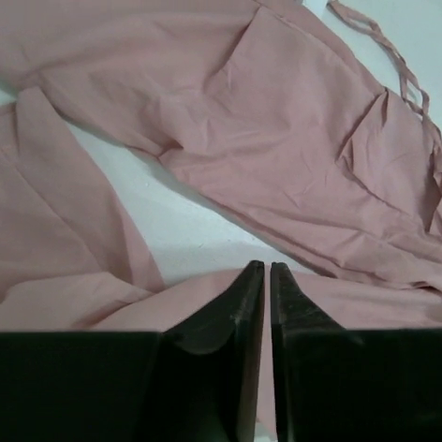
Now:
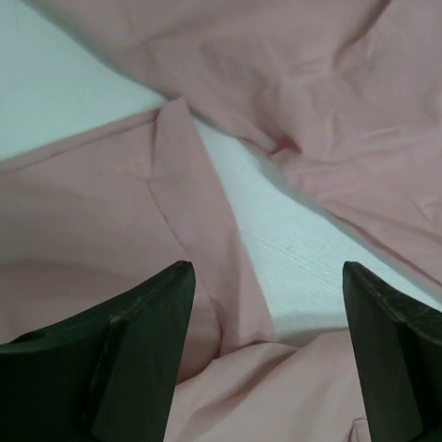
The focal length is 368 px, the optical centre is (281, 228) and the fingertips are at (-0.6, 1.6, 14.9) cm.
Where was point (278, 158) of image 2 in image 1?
[165, 158]
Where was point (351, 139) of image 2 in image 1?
[223, 138]
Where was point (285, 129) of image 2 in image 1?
[167, 134]
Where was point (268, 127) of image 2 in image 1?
[154, 136]
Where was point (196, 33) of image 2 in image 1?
[83, 64]
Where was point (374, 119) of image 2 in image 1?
[240, 126]
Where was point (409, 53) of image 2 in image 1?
[259, 79]
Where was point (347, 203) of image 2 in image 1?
[229, 194]
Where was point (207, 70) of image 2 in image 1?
[96, 94]
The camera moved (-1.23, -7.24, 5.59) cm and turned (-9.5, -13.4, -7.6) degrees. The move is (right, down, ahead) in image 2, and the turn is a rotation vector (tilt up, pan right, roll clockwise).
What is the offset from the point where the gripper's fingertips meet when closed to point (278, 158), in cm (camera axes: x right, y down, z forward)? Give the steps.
In image 1: (165, 158)
Lens distortion: small
With the camera's turn undone = (165, 158) rotated by (9.5, 13.4, 7.6) degrees = (266, 87)
Parallax in y = 87 - 158 = -71 px
Pixels from centre = 87 - 228 = -141 px
Depth = (focal length * move down - pixels from centre * move ahead) / parallax = (368 * (-7.24) - (-141) * 5.59) / (-71) = (-2664.32 - (-788.19)) / (-71) = -1876.13 / (-71) = 26.4 cm
Right of the camera = (x - centre x) * depth / focal length = (278 - 281) * 26.4 / 368 = -0.2 cm
Down from the camera = (y - centre y) * depth / focal length = (158 - 228) * 26.4 / 368 = -5.0 cm
From the fingertips = (right, down, depth) - fingertips = (-0.2, -5.0, 26.4) - (-0.6, 1.6, 14.9) = (0.4, -6.6, 11.5) cm
Would closing now pinch that exact spot? no
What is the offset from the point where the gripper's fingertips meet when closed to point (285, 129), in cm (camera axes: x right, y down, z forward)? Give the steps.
In image 1: (167, 134)
Lens distortion: small
With the camera's turn undone = (167, 134) rotated by (9.5, 13.4, 7.6) degrees = (270, 62)
Parallax in y = 62 - 129 = -67 px
Pixels from centre = 62 - 228 = -166 px
Depth = (focal length * move down - pixels from centre * move ahead) / parallax = (368 * (-7.24) - (-166) * 5.59) / (-67) = (-2664.32 - (-927.94)) / (-67) = -1736.38 / (-67) = 25.9 cm
Right of the camera = (x - centre x) * depth / focal length = (285 - 281) * 25.9 / 368 = 0.3 cm
Down from the camera = (y - centre y) * depth / focal length = (129 - 228) * 25.9 / 368 = -7.0 cm
From the fingertips = (right, down, depth) - fingertips = (0.3, -7.0, 25.9) - (-0.6, 1.6, 14.9) = (0.9, -8.6, 11.0) cm
Would closing now pinch that exact spot? no
